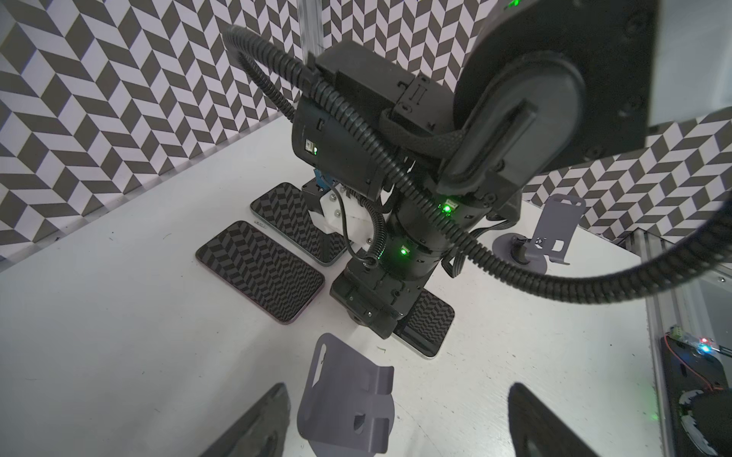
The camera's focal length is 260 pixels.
<question>How far does the camera sit from the surface at (613, 125)? Measure in cm. Roughly is fine. Number only.</question>
<answer>10</answer>
<question>How far does the camera sit from the surface at (376, 207)? Measure in cm. Roughly is fine. Number only.</question>
<answer>20</answer>
<question>How far does the camera sit from the surface at (438, 399)? Measure in cm. Roughly is fine. Number only.</question>
<answer>27</answer>
<question>How far does the camera sit from the surface at (137, 25)? Measure in cm. Roughly is fine. Number only.</question>
<answer>31</answer>
<question>How far does the camera sit from the surface at (125, 158)? Measure in cm. Roughly is fine. Number only.</question>
<answer>35</answer>
<question>How far does the camera sit from the surface at (182, 155)? Measure in cm. Roughly is fine. Number only.</question>
<answer>41</answer>
<question>Along the viewing direction, how far away is the surface at (110, 104)? Measure in cm. Roughly is fine. Number only.</question>
<answer>32</answer>
